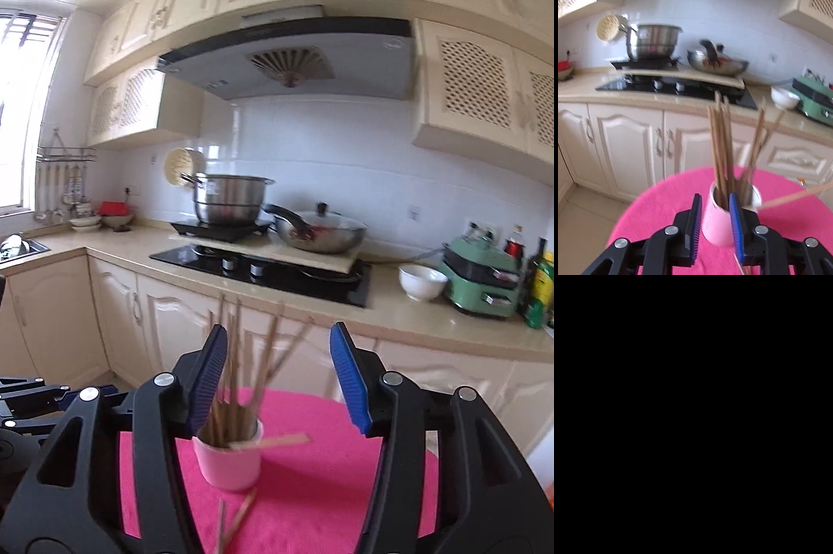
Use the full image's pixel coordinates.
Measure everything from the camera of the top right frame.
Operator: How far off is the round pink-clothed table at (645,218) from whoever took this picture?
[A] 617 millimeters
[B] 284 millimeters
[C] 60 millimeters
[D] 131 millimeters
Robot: B
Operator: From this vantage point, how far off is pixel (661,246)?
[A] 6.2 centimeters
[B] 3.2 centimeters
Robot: A
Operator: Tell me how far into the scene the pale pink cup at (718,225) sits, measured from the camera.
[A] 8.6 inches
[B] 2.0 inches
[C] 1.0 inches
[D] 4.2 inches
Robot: A
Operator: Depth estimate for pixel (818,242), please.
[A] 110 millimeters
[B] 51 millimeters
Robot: B
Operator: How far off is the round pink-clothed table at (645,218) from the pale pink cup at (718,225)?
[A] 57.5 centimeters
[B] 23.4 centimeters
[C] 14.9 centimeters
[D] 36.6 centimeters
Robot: C
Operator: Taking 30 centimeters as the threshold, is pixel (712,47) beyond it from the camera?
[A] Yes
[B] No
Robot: A
